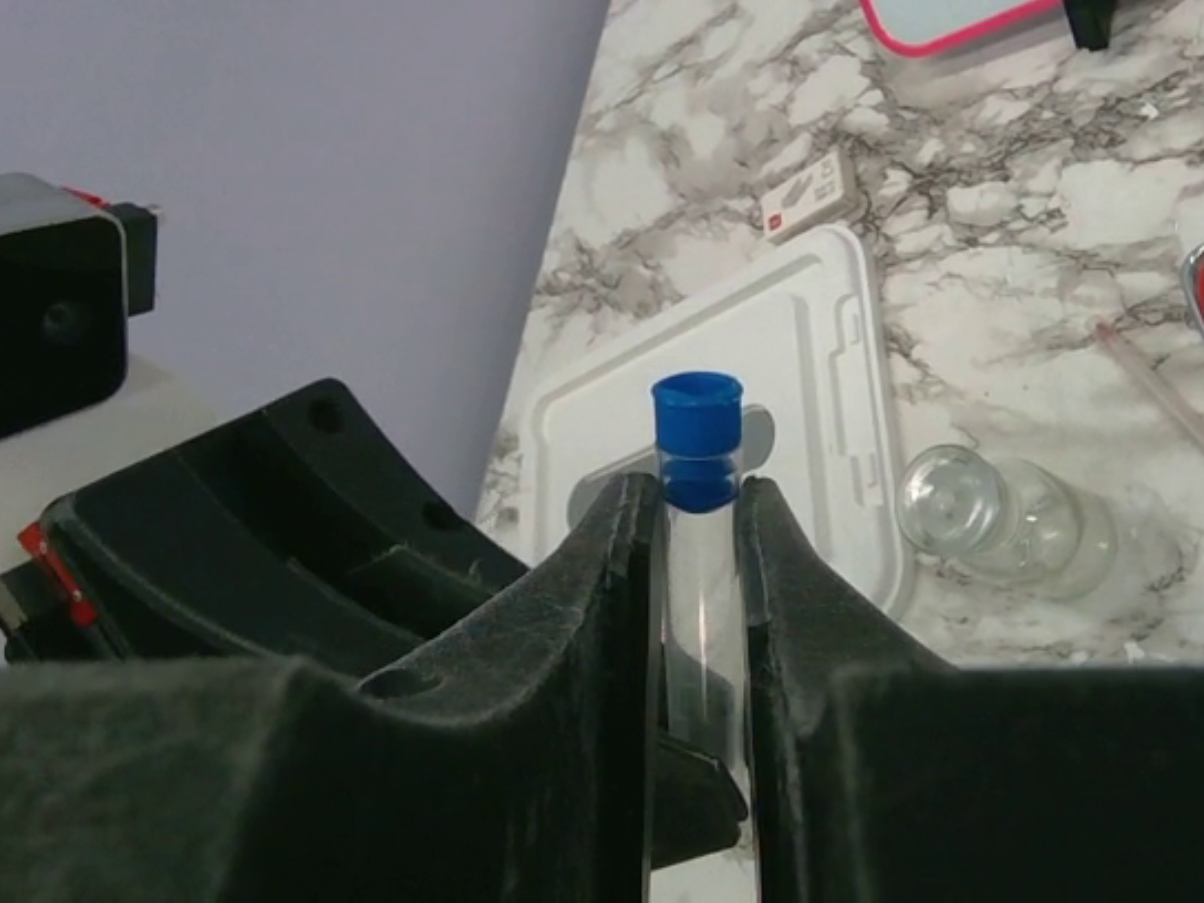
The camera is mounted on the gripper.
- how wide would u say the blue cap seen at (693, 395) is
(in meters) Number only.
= 0.012
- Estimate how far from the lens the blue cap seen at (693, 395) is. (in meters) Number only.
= 0.137
